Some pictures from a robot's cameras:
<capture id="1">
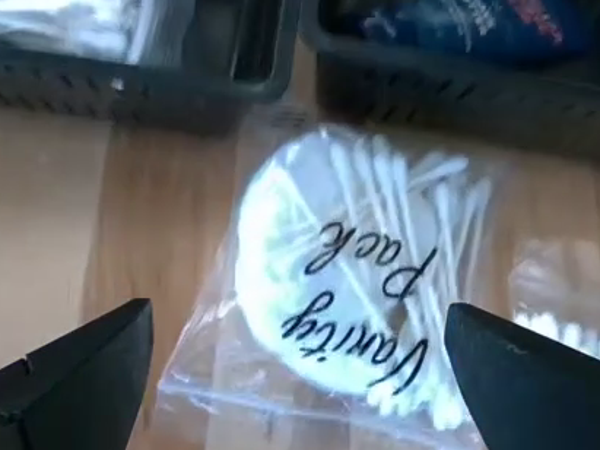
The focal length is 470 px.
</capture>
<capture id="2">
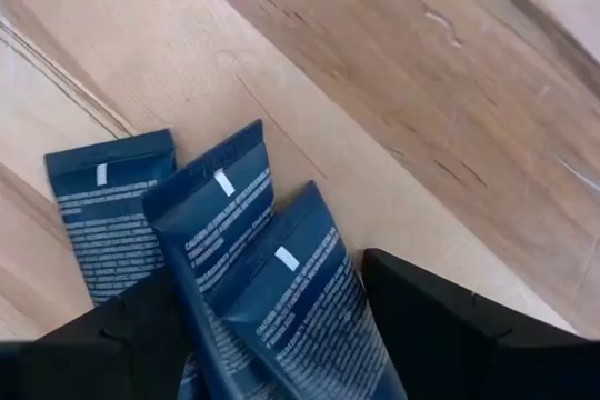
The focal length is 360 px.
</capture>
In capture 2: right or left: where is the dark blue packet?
left
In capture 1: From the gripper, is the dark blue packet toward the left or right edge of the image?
right
